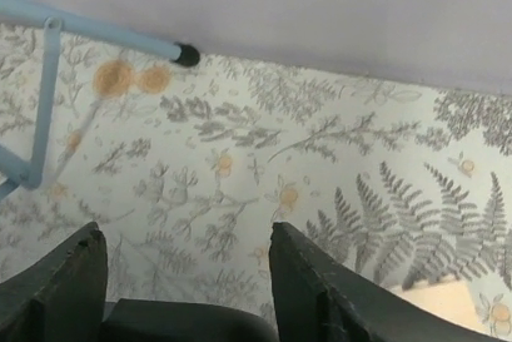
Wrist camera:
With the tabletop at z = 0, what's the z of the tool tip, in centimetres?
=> Approximately 24.6 centimetres
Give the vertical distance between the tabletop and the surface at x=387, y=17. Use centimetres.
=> Approximately 7.0 centimetres
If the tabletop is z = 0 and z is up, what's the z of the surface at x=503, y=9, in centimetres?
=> Approximately 9.0 centimetres
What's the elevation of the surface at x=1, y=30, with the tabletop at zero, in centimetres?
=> Approximately 0.0 centimetres
